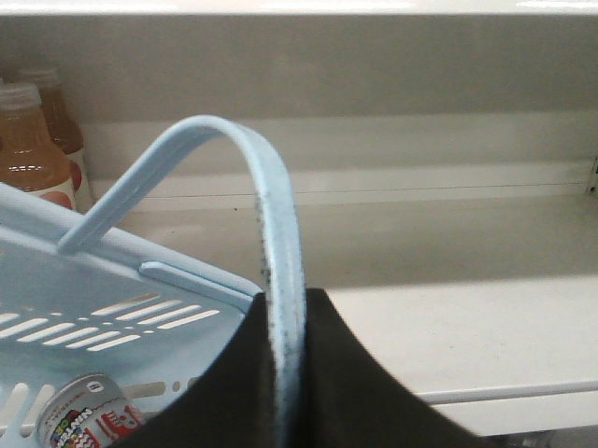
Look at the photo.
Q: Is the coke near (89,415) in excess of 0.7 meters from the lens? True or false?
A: false
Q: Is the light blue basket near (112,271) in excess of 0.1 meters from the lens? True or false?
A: true
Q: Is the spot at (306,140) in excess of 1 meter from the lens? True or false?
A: false
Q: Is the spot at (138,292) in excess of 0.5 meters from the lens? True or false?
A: false
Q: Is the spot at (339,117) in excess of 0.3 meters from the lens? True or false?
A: true
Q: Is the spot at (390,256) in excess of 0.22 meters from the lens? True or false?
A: true
